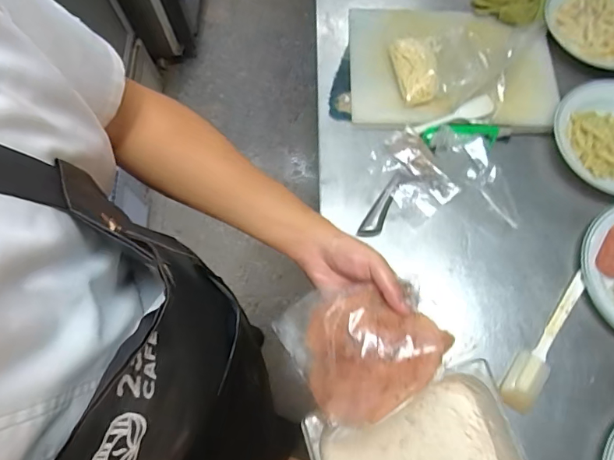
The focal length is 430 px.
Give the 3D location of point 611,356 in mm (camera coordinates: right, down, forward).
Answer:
(469, 195, 637)

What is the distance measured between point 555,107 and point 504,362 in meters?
0.455

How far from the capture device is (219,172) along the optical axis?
45.8cm

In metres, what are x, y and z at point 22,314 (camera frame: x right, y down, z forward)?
(-0.137, 0.041, 0.214)

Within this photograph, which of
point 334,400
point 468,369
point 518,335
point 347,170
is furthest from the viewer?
point 347,170

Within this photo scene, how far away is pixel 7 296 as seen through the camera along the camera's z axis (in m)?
0.206

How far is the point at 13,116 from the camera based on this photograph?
23.1 cm

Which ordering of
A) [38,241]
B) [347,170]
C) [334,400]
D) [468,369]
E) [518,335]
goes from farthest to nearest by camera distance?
[347,170], [518,335], [468,369], [334,400], [38,241]

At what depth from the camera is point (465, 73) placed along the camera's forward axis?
0.739m

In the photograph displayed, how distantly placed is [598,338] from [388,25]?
2.194 ft

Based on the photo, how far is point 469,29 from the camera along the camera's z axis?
0.788 m

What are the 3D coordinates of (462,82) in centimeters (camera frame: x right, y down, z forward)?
(26.1, -24.7, 71.5)

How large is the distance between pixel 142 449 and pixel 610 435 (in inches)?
25.05

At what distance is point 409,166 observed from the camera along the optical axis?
70.9 cm

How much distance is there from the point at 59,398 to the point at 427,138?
0.674 meters

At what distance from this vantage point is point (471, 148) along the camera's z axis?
666mm

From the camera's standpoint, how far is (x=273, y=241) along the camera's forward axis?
490mm

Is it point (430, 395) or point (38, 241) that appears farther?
point (430, 395)

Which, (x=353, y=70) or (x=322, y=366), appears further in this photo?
(x=353, y=70)

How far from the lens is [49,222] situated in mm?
243

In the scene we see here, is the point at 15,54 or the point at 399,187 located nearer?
the point at 15,54

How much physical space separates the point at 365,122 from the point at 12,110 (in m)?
0.622

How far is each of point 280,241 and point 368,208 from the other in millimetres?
289
